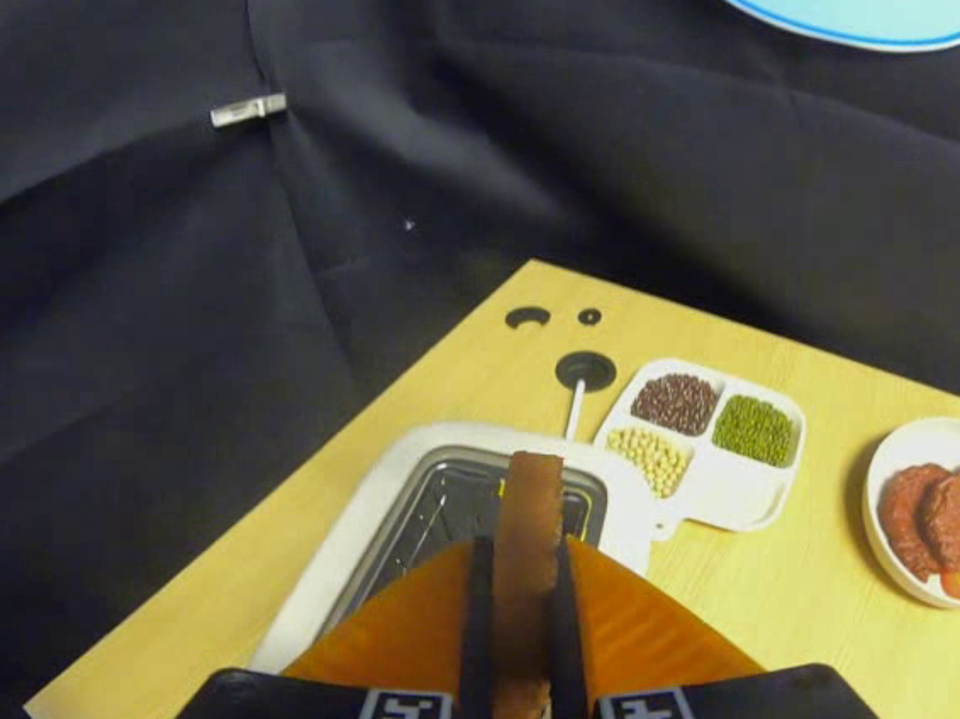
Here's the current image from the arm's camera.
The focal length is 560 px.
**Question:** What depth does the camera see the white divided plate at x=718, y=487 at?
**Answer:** 37.9cm

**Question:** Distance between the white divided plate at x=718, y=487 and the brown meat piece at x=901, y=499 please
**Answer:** 15.8cm

